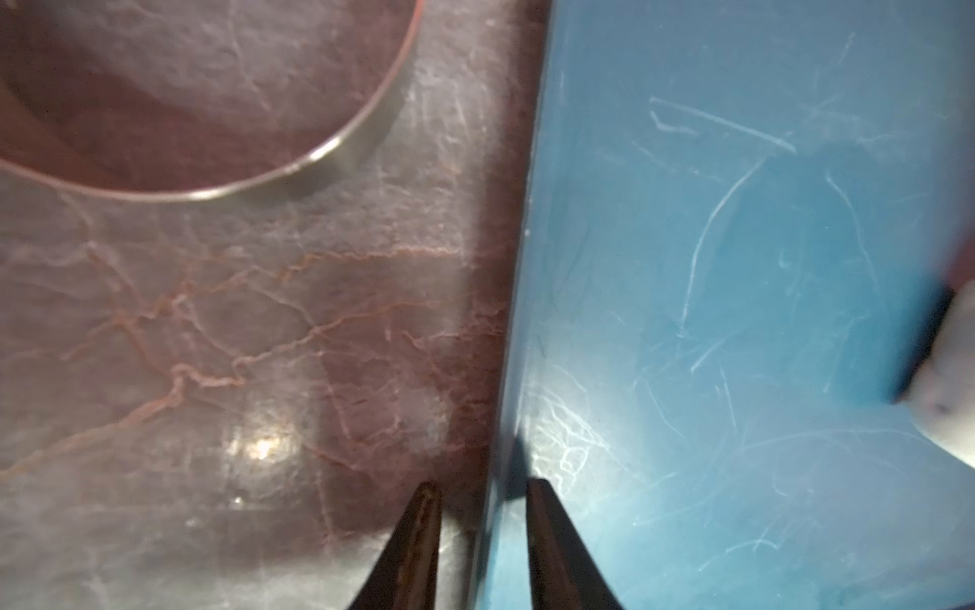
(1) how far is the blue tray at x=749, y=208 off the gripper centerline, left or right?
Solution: right: 78 millimeters
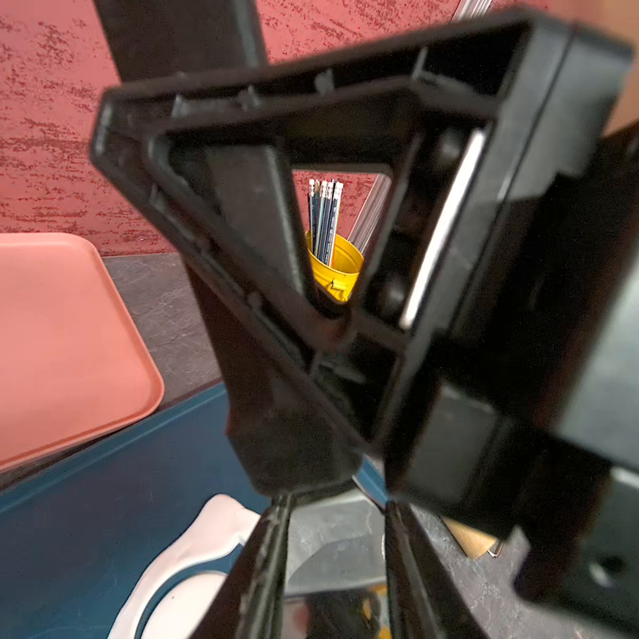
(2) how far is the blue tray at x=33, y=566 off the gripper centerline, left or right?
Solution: left: 201 millimeters
